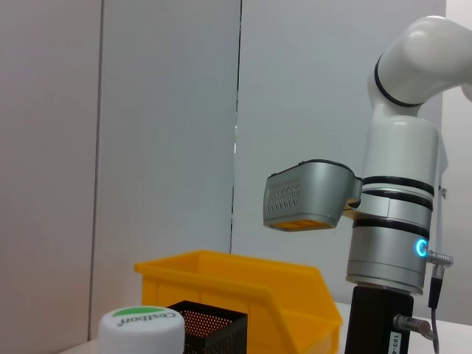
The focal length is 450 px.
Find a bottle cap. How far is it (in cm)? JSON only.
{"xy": [141, 327], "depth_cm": 16.2}
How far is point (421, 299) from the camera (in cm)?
84.7
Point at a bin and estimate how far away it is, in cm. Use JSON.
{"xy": [243, 288], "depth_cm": 46.5}
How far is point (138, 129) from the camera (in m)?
0.696
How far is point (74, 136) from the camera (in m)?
0.586
